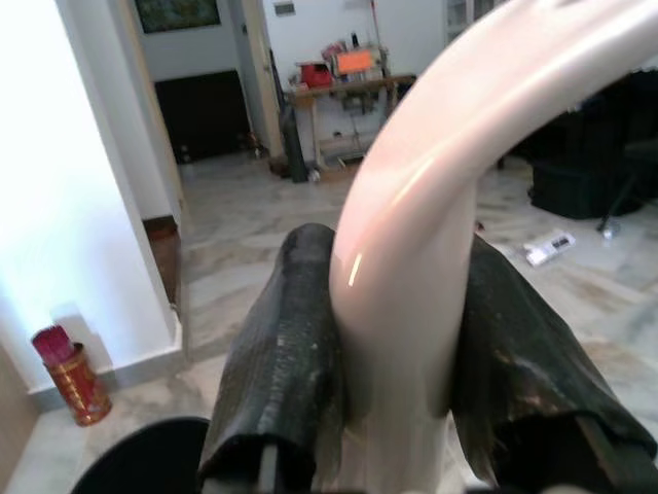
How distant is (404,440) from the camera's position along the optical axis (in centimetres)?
7.5

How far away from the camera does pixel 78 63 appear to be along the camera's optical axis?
104.6cm

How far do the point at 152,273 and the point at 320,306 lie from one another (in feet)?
4.449

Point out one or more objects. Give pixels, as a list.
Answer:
- dustpan handle (411,268)

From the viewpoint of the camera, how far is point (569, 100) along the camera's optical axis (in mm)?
65

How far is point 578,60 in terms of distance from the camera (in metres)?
0.061

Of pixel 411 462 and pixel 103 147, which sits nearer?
pixel 411 462

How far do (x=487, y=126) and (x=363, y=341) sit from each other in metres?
0.040

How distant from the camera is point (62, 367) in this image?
1107 mm

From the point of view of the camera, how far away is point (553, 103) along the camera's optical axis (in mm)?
65

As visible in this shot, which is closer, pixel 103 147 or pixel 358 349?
pixel 358 349

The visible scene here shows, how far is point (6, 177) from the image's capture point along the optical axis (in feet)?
3.444

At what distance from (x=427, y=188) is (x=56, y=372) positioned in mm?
1335

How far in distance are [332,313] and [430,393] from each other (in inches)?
0.88

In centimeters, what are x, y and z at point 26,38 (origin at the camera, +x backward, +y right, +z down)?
(-98.9, -73.2, -49.3)

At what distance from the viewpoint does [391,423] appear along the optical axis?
7.2cm

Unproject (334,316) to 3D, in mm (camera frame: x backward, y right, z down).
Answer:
(-64, 1, 11)

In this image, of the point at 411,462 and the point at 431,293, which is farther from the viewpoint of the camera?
the point at 411,462
